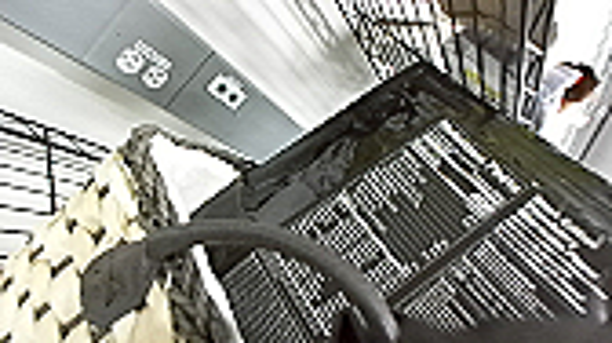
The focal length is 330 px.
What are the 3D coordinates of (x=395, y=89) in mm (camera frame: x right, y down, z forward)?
(72, -70, 251)

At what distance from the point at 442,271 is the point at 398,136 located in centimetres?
9.6

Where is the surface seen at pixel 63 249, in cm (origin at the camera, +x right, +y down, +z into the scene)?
(-13.0, 3.8, 17.7)

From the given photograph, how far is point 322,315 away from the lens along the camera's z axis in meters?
0.19

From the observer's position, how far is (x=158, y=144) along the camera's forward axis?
0.19 metres

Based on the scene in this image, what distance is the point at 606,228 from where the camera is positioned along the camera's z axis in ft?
0.61

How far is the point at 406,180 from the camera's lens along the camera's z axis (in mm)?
221

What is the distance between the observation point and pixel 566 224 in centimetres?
19.1

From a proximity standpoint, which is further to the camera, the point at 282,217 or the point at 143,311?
the point at 282,217

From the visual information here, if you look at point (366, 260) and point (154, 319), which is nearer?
point (154, 319)

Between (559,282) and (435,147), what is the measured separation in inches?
4.13

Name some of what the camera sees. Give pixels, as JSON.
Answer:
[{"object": "dark curved handle", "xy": [271, 242]}]

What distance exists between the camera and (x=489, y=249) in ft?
0.64

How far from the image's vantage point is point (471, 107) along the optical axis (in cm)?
23.1

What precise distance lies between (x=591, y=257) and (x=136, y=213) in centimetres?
24.7

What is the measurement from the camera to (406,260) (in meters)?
0.20

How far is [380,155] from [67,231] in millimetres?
199

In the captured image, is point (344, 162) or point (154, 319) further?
point (344, 162)
